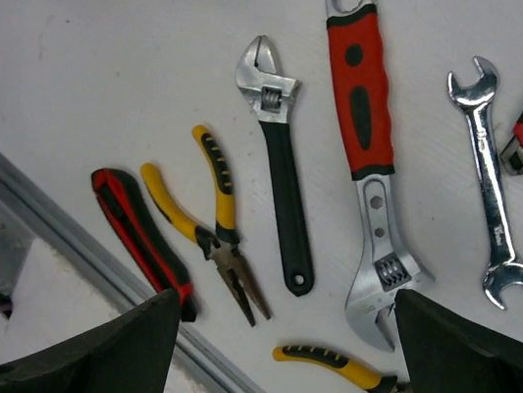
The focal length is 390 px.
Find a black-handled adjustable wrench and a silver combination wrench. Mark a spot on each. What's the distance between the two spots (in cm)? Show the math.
Black-handled adjustable wrench: at (284, 188), depth: about 28.3 cm
Silver combination wrench: at (492, 196), depth: about 24.0 cm
Gap across the image: about 13.1 cm
Depth gap = 28.3 - 24.0 = 4.3 cm
Total distance = sqrt(gap across the image^2 + depth gap^2) = sqrt(13.1^2 + 4.3^2) = 13.8 cm
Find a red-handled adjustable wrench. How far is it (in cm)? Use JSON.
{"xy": [364, 118], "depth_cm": 24.9}
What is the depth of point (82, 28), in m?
0.336
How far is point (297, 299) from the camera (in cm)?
30.1
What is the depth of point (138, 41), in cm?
31.7
